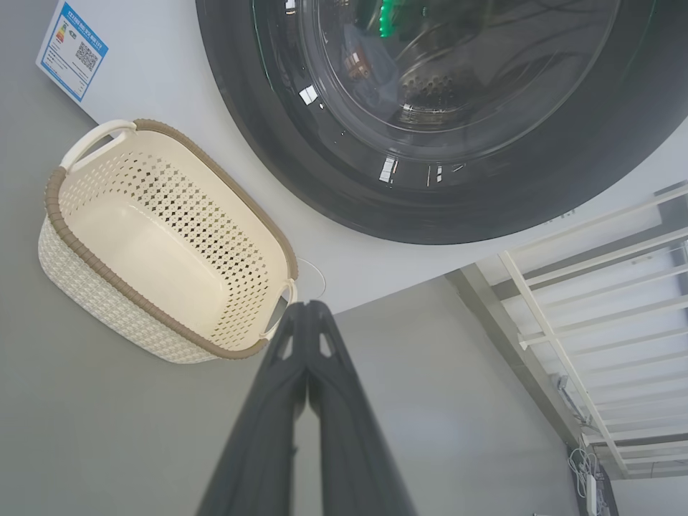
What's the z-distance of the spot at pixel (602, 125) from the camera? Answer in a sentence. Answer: The spot at pixel (602, 125) appears at a camera distance of 12.9 in.
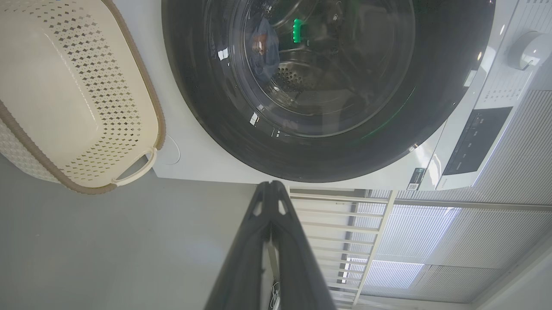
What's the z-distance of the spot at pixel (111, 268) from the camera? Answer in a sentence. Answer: The spot at pixel (111, 268) appears at a camera distance of 17.3 in.
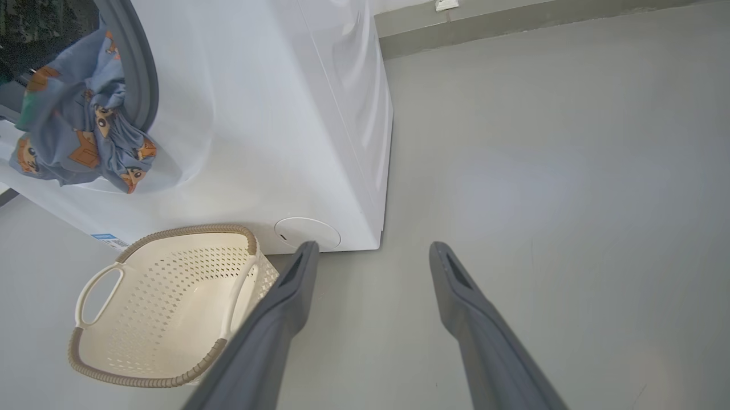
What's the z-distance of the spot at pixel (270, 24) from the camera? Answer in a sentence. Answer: The spot at pixel (270, 24) appears at a camera distance of 8.2 in.
